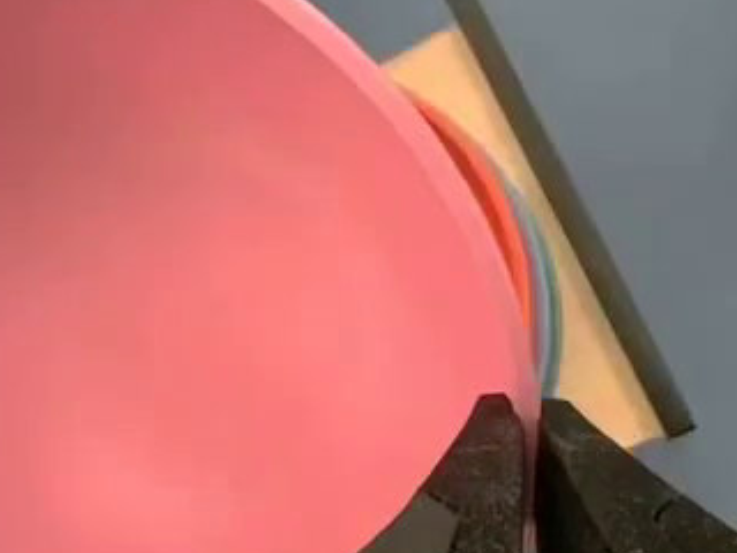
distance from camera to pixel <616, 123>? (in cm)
About 48.2cm
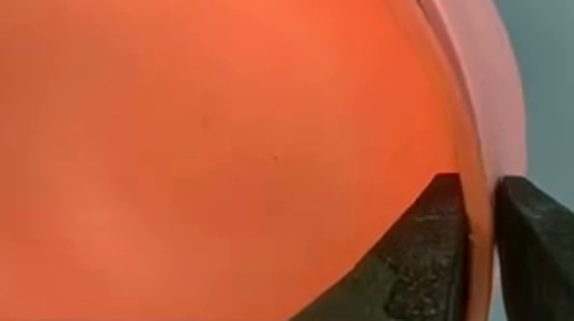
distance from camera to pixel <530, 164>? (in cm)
About 20.4cm
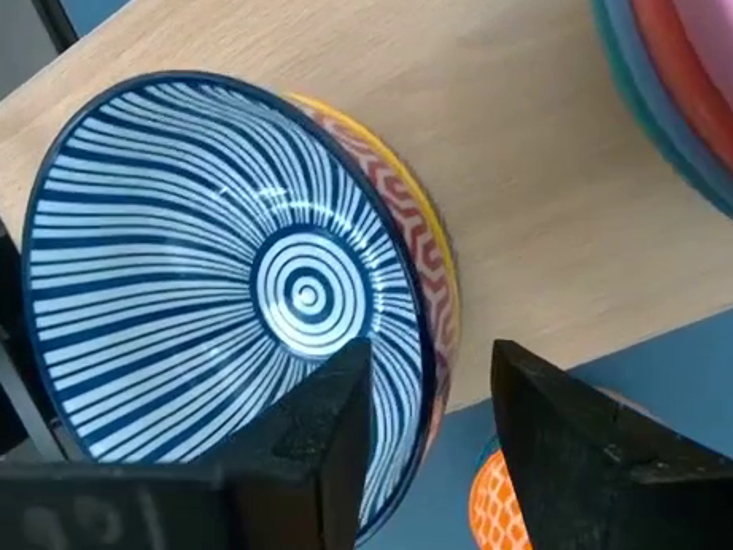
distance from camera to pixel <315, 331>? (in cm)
About 17.4cm
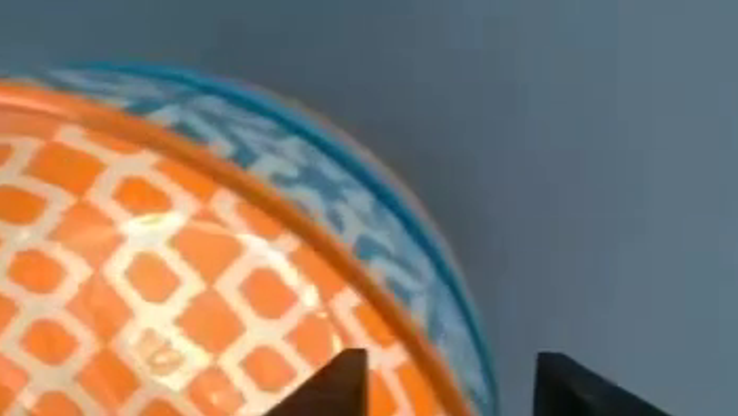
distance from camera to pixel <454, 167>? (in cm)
About 17.5cm
